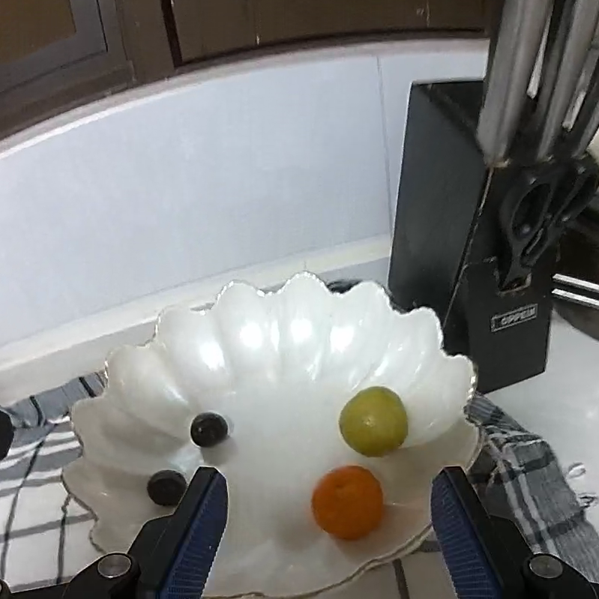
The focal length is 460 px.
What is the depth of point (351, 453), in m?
0.33
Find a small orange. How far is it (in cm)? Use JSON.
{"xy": [348, 502], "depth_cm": 26.2}
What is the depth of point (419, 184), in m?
0.32
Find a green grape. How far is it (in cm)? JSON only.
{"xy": [372, 420], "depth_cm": 29.9}
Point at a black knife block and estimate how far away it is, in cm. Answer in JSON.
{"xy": [480, 241], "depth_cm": 27.9}
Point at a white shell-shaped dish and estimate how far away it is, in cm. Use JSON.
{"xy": [277, 353], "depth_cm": 40.2}
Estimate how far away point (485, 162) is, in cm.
22.9
